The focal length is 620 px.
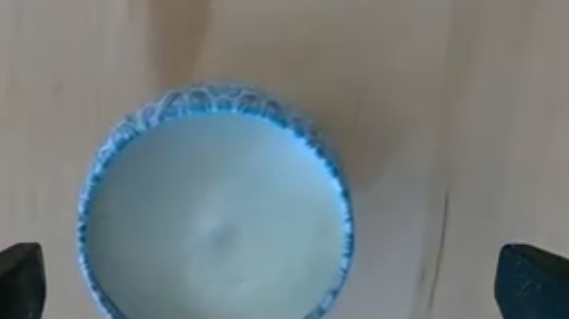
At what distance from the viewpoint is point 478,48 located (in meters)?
0.166

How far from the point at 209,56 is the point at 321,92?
3.1 centimetres

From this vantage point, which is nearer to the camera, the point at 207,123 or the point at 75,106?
the point at 207,123

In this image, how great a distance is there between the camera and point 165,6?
0.154 m

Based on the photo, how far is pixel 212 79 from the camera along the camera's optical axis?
15.9 cm

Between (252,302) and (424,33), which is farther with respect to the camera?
(424,33)

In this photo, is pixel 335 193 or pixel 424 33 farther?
pixel 424 33

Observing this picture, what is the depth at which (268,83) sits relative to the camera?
0.161m

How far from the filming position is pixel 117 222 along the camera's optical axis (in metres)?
0.131

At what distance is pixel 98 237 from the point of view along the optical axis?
13.1 centimetres

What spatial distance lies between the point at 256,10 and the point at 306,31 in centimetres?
1.4

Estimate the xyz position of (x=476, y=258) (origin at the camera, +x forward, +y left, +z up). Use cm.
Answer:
(17.6, -5.2, -2.7)

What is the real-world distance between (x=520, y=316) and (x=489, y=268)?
75mm

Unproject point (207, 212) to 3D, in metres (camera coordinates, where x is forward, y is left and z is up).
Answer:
(0.134, 0.017, -0.012)

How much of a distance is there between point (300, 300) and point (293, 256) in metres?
0.011

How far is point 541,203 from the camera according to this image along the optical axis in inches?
6.89

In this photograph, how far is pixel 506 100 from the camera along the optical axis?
0.554 feet

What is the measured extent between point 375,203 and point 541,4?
66 millimetres

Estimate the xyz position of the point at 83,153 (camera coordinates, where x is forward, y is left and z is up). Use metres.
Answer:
(0.158, 0.053, 0.002)

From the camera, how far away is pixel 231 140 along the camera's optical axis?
0.128 metres

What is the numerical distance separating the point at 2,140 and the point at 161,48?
48mm
